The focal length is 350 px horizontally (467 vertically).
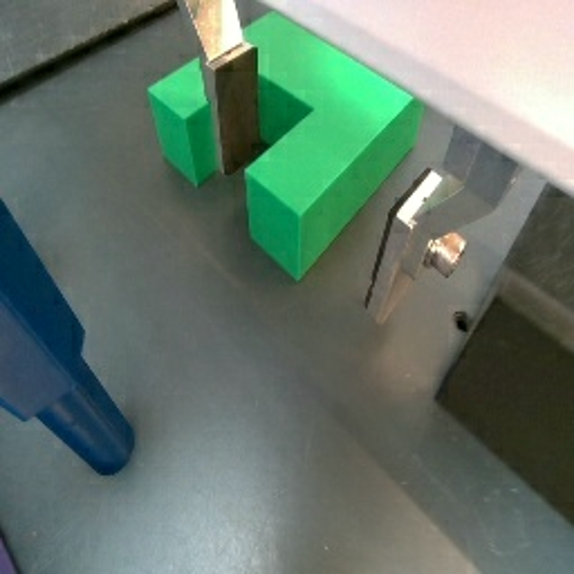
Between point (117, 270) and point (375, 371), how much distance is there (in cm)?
11.6

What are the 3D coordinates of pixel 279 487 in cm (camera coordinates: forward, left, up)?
(11.5, 0.0, -4.9)

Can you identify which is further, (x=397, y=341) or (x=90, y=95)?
(x=90, y=95)

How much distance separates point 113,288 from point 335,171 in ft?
0.334

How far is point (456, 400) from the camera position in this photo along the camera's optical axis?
12.0 centimetres

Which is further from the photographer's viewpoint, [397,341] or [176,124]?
[176,124]

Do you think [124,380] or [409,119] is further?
[409,119]

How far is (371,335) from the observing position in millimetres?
141

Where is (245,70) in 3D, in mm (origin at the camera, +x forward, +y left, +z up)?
(154, 15, 72)

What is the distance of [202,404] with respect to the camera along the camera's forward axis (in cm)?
12.8

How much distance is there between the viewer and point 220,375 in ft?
0.437

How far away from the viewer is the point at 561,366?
0.282 ft

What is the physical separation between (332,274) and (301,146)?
0.043m

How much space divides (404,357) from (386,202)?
6.6 centimetres

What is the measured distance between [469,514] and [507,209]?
0.117 m

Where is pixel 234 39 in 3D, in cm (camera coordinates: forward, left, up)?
(14.8, 1.9, 7.9)

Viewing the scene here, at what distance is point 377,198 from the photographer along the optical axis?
0.177 metres

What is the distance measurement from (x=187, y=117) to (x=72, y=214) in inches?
2.75

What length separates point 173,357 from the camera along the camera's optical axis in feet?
0.449

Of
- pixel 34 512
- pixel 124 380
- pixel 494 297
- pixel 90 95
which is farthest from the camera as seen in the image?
pixel 90 95

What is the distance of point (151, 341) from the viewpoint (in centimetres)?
14.0

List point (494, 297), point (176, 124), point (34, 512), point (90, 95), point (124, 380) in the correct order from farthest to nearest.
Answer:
point (90, 95) > point (176, 124) > point (124, 380) > point (34, 512) > point (494, 297)

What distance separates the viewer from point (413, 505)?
112 mm
